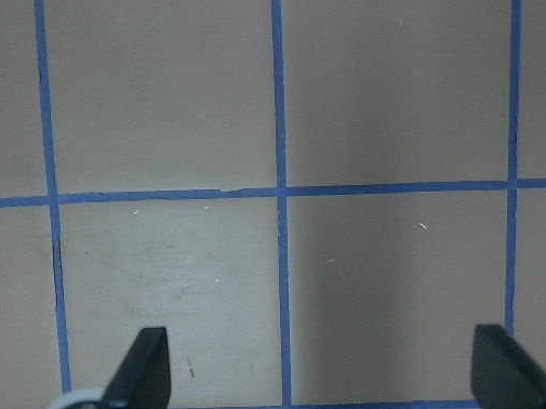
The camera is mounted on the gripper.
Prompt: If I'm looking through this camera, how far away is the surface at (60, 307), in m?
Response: 0.541 metres.

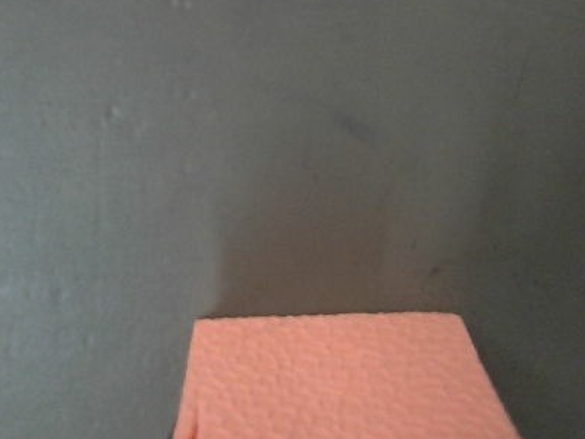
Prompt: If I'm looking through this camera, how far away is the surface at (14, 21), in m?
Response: 0.133 metres.

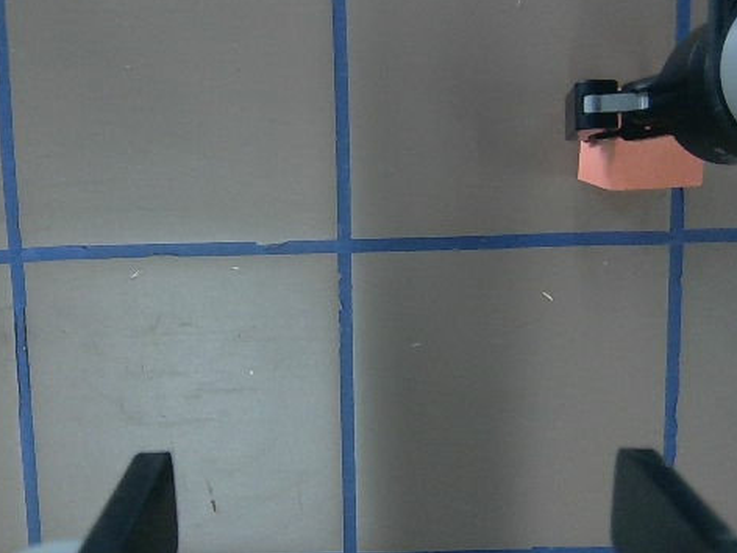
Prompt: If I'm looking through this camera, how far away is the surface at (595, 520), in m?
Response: 0.551 metres.

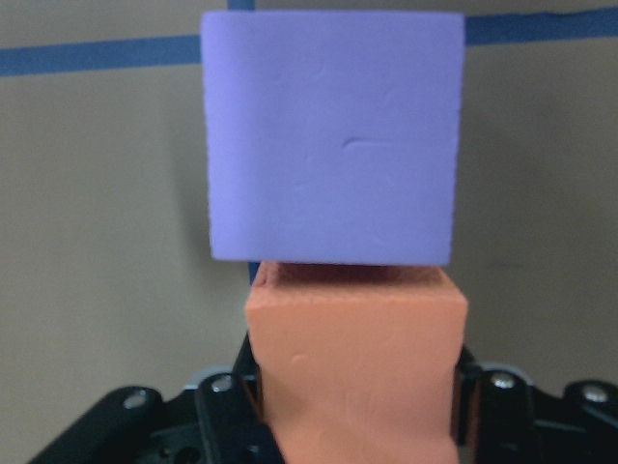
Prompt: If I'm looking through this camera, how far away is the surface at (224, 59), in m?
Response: 0.102 metres.

